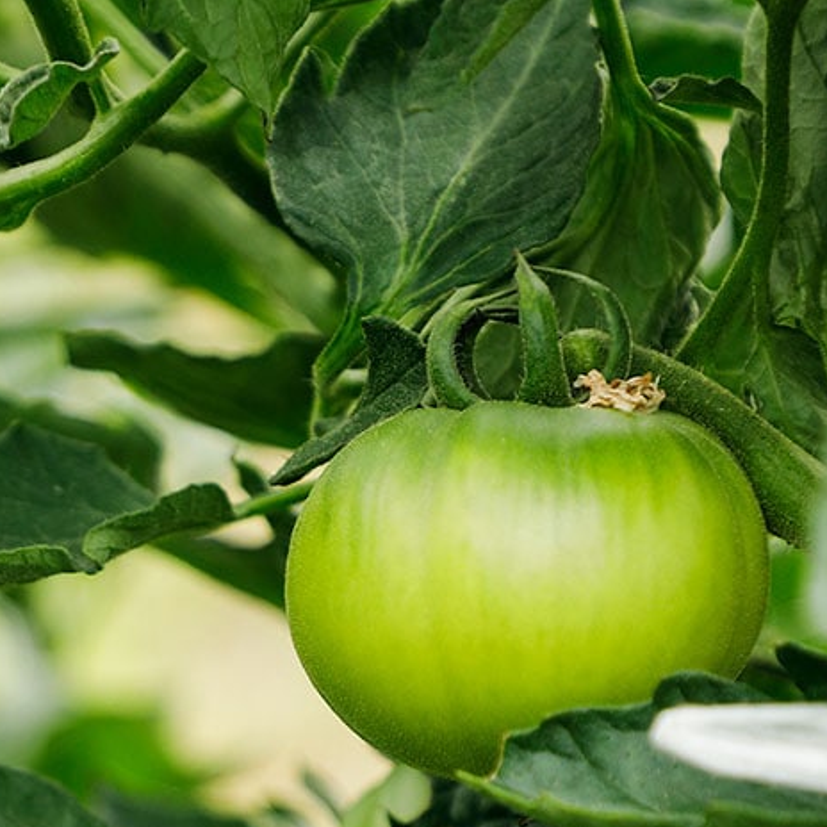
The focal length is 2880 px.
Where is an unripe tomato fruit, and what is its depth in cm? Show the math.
Pixel: (517, 573)
Edge pixels: (289, 619), (760, 519)
Size in pixels = sqrt((760 - 289)**2 + (619 - 519)**2) = 481 px
Real size ~ 7.3 cm
Distance from the camera = focal length * real size / size in pixels = 2880 * 7.3 / 481 = 43.7 cm
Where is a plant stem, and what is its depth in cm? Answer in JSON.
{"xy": [772, 159], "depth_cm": 45.4}
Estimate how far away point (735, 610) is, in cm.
44.3
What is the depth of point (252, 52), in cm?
45.1
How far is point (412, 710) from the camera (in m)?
0.445
